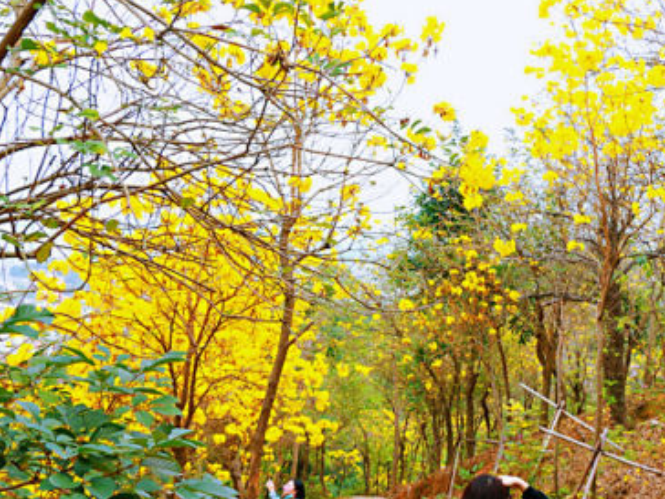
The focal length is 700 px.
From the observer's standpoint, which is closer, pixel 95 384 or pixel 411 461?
pixel 95 384

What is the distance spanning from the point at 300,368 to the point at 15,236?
18.7ft

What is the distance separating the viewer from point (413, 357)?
15699 mm

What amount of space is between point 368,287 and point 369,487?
3096 cm

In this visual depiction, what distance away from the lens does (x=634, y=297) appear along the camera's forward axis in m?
13.0

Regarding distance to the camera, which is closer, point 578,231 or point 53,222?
point 53,222

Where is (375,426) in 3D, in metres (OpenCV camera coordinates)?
(1.74, 7.16, 27.90)

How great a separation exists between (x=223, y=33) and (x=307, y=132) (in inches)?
18.6

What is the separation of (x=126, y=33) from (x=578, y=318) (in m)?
11.8

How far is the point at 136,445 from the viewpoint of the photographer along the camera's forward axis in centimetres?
162

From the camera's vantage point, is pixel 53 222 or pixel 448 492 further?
pixel 448 492

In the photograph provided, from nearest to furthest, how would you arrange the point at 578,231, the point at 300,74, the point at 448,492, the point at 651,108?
the point at 300,74
the point at 651,108
the point at 578,231
the point at 448,492

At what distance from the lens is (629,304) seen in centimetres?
1214

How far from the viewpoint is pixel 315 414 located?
18.1 metres

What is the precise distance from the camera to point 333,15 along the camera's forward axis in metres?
2.45

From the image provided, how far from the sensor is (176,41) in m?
3.01

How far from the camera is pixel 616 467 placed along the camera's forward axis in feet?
26.3

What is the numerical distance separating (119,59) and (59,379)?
1208mm

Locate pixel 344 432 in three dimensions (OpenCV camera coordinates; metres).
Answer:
(0.44, 6.63, 25.13)

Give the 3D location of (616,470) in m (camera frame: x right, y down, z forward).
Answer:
(3.35, 2.61, 7.86)

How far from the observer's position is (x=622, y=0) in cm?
556

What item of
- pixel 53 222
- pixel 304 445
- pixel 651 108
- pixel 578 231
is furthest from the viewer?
pixel 304 445

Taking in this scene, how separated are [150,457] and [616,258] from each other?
17.8ft
